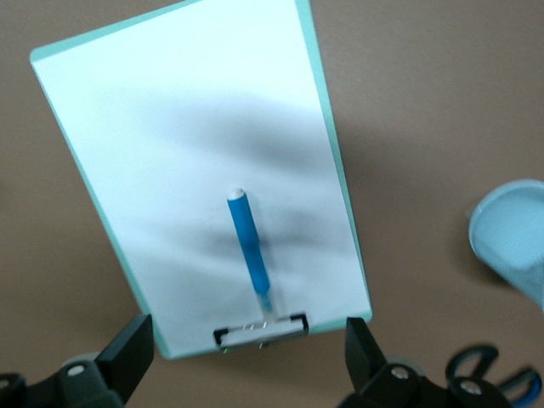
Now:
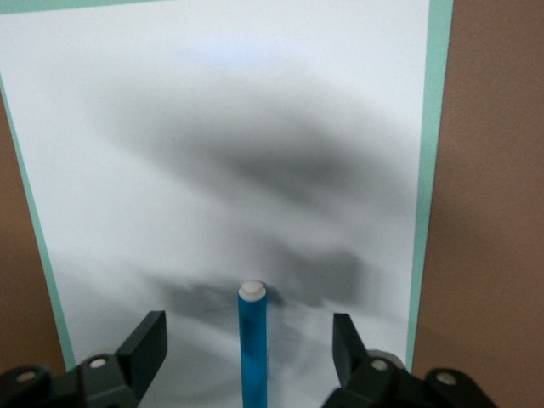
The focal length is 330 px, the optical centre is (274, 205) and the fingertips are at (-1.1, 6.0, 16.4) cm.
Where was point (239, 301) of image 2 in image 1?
[228, 203]
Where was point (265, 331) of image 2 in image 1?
[250, 213]
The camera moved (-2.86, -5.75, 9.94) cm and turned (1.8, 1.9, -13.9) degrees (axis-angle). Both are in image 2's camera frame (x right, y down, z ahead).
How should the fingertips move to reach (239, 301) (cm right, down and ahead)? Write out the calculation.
In image 1: (228, 203)
Lens distortion: small
With the camera's turn undone = (228, 203) rotated by (-1.8, -1.9, 13.9) degrees = (217, 201)
Disparity in y = 201 - 301 = -100 px
Pixels from centre = 201 - 205 = -4 px
Depth = (focal length * move down - pixels from centre * move ahead) / disparity = (330 * (-5.75) - (-4) * 9.94) / (-100) = (-1897.5 - (-39.76)) / (-100) = -1857.74 / (-100) = 18.6 cm
Right of the camera = (x - centre x) * depth / focal length = (239 - 274) * 18.6 / 330 = -2.0 cm
Down from the camera = (y - centre y) * depth / focal length = (301 - 205) * 18.6 / 330 = 5.4 cm
From the fingertips = (right, down, depth) - fingertips = (-2.0, 5.4, 18.6) - (-1.1, 6.0, 16.4) = (-0.9, -0.6, 2.2) cm
Between the fingers? no
